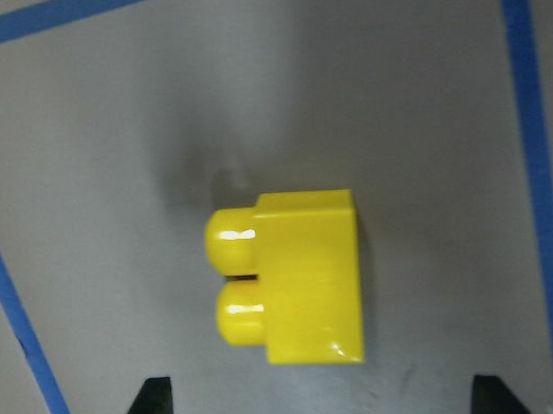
Query: how far between pixel <109, 345> and pixel <400, 326>
(in millimeters) Number only.
Result: 132
Query: how far between pixel <376, 110> and pixel <352, 318>
(in millimeters) Number only.
Result: 79
Query: how far between pixel <113, 107> and pixel <269, 89>
(in millimeters) Number only.
Result: 62
Query: What is the depth value of pixel <109, 345>? (in millimeters) Number only.
Result: 227
Query: For this image, determine the depth of pixel <269, 89>. (in millimeters) Number only.
Result: 188
